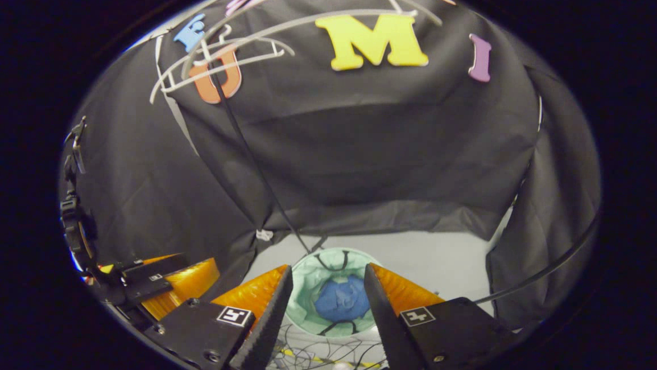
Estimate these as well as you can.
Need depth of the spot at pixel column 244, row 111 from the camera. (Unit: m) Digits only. 0.597
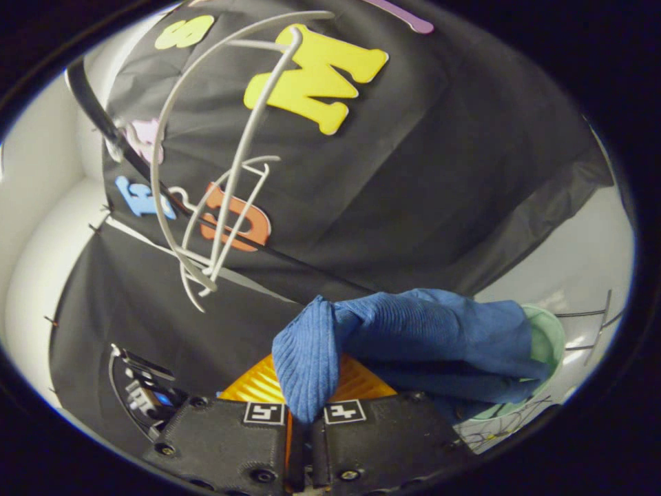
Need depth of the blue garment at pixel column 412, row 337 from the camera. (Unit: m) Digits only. 0.135
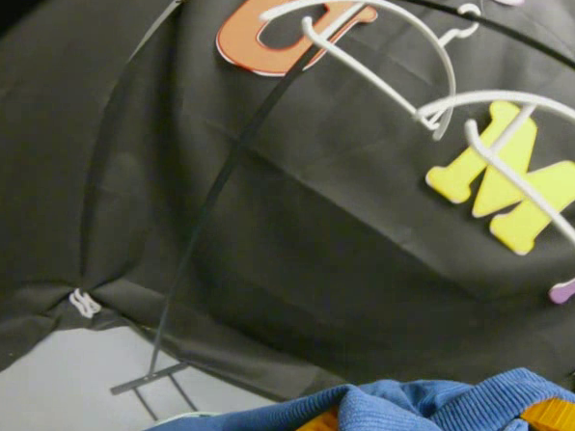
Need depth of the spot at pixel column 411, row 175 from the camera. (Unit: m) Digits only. 0.558
